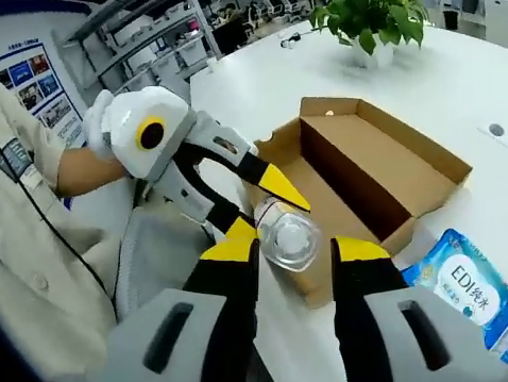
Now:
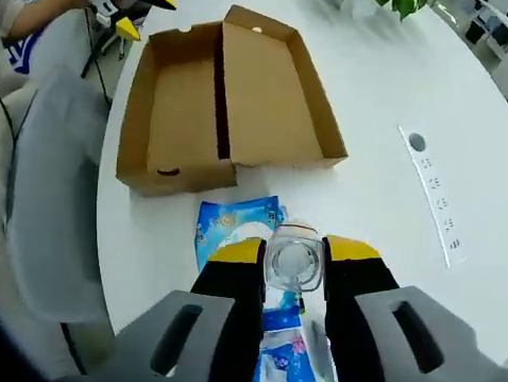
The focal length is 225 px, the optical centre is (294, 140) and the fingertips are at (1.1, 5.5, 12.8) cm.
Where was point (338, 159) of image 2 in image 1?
[466, 175]
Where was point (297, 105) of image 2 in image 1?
[404, 155]
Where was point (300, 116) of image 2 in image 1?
[414, 162]
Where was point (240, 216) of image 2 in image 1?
[434, 262]
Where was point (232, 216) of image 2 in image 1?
[429, 266]
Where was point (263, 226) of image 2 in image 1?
[455, 256]
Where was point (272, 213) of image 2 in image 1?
[455, 242]
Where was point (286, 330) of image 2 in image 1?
out of view
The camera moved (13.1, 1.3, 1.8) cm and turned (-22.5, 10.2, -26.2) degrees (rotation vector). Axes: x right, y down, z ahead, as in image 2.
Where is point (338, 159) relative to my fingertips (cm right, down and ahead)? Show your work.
Match in image 1: (466, 175)
Lens distortion: too large to triangulate
Estimated depth ≈ 29.8 cm
Right of the camera = (x - centre x) × depth / focal length = (338 - 294) × 29.8 / 225 = 5.8 cm
Down from the camera = (y - centre y) × depth / focal length = (159 - 140) × 29.8 / 225 = 2.5 cm
From the fingertips = (right, down, depth) - fingertips = (5.8, 2.5, 29.8) - (1.1, 5.5, 12.8) = (4.7, -3.0, 17.0) cm
Between the fingers? no
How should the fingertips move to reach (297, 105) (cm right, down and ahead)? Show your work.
Match in image 1: (404, 155)
Lens distortion: too large to triangulate
Estimated depth ≈ 36.3 cm
Right of the camera = (x - centre x) × depth / focal length = (297 - 294) × 36.3 / 225 = 0.5 cm
Down from the camera = (y - centre y) × depth / focal length = (105 - 140) × 36.3 / 225 = -5.6 cm
From the fingertips = (right, down, depth) - fingertips = (0.5, -5.6, 36.3) - (1.1, 5.5, 12.8) = (-0.6, -11.1, 23.5) cm
Between the fingers? no
